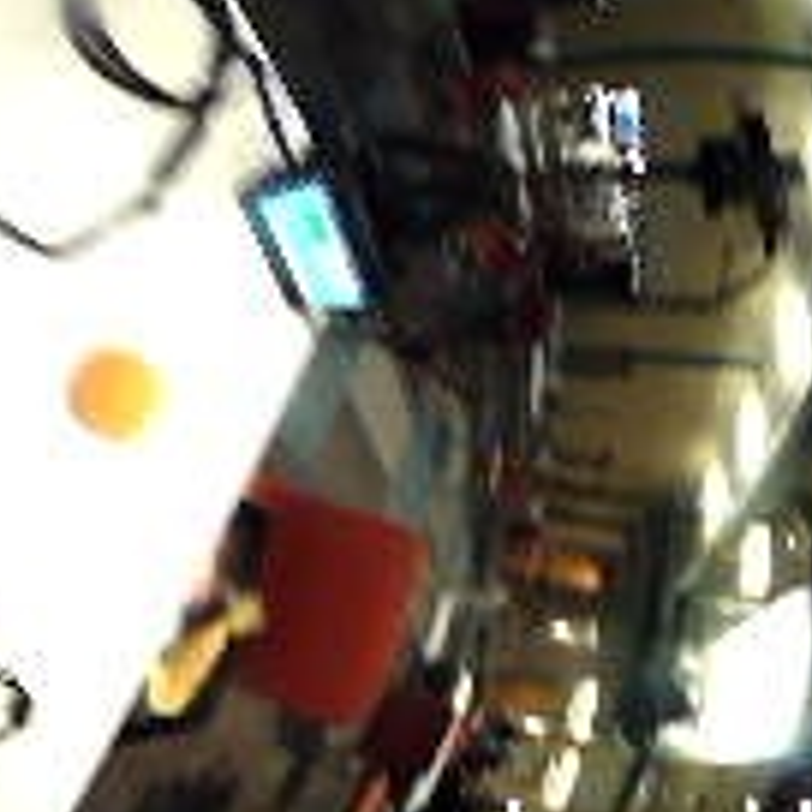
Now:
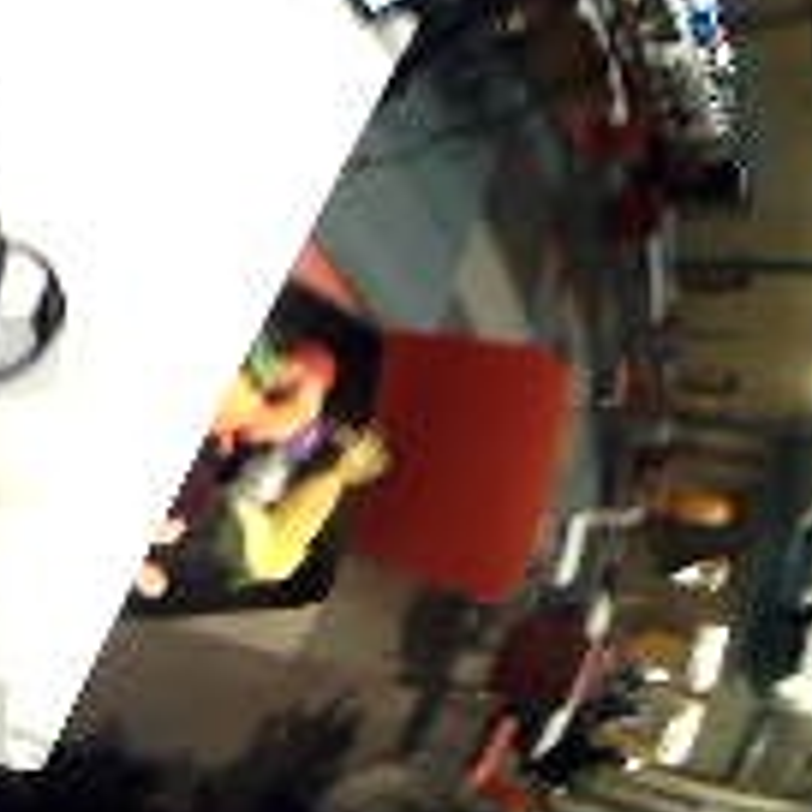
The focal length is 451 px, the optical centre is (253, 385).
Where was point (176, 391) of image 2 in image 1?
[123, 669]
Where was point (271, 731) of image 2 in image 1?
[154, 795]
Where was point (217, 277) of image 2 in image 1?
[154, 591]
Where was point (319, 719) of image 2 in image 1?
[198, 784]
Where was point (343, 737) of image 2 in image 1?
[222, 798]
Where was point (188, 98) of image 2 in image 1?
[141, 460]
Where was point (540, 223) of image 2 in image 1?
[433, 328]
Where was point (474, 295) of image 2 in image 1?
[365, 399]
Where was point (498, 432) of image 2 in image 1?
[360, 596]
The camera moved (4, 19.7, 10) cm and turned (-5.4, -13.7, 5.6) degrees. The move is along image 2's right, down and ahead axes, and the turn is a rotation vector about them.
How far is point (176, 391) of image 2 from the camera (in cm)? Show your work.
Same point in image 1: (123, 669)
Lens distortion: too large to triangulate
Depth: about 24.7 cm
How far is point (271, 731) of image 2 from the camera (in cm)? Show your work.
Same point in image 1: (154, 795)
Lens distortion: too large to triangulate
Depth: about 148.9 cm
